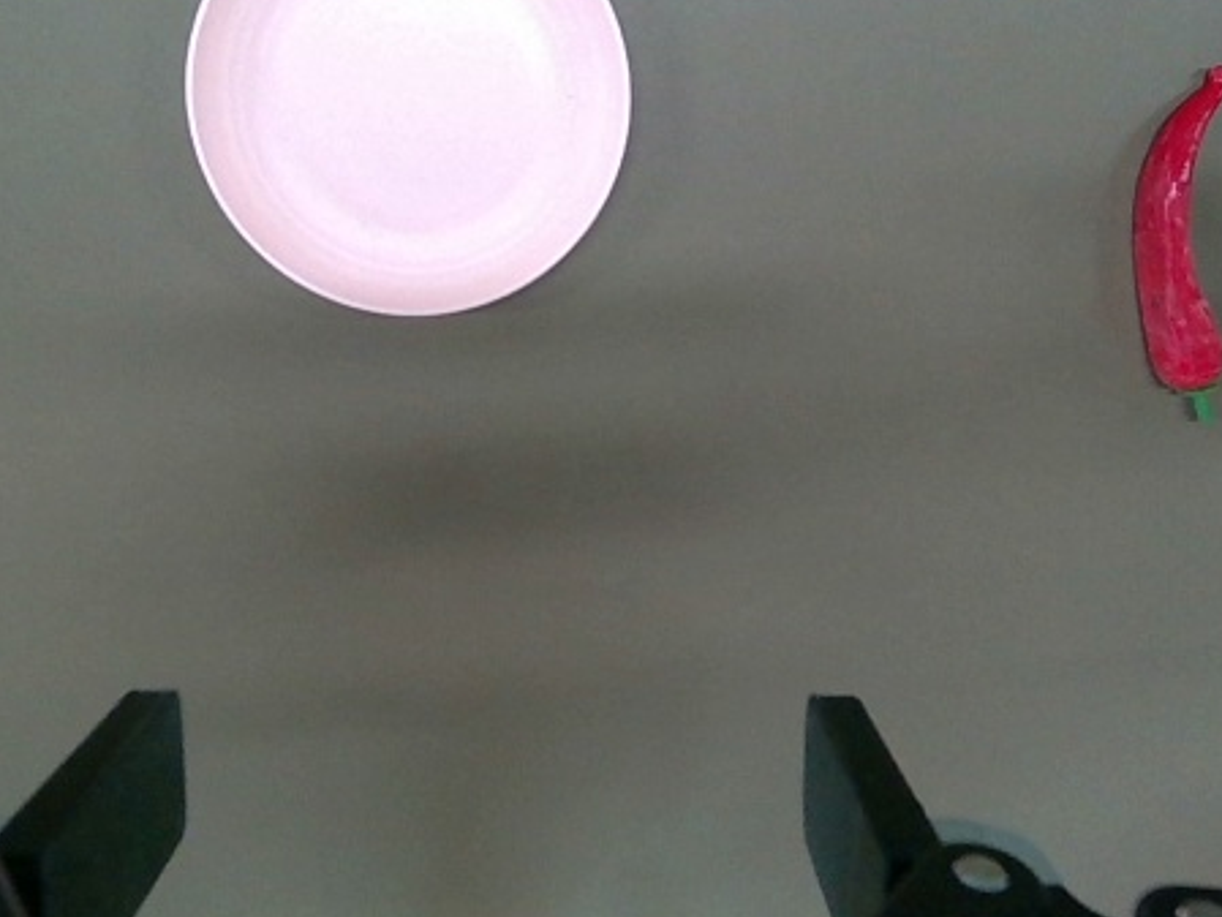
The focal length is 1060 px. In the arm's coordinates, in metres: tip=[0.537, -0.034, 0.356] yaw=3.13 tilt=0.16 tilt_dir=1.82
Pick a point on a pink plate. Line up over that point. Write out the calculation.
Pink plate: at (406, 61)
Spot straight below the gripper: (511, 275)
Gap right in the picture ≈ -0.045 m
Gap up in the picture ≈ 0.099 m
Picture right, in the arm's axes = (cos(yaw), sin(yaw)) = (cos(3.13), sin(3.13)) = (-1.000, 0.012)
Picture up, in the arm's axes = (-sin(yaw), cos(yaw)) = (-0.012, -1.000)
Move = gap right · picture right + gap up · picture up = -0.045 · (-1.000, 0.012) + 0.099 · (-0.012, -1.000) = (0.044, -0.100) m
Goal = tip + move = (0.537, -0.034) + (0.044, -0.100) = (0.581, -0.134) m
Length of the move = √(0.044² + (-0.100)²) = 0.109 m
Lined up before the move (within 0.02 m)? 0.109 ≥ 0.02, so no
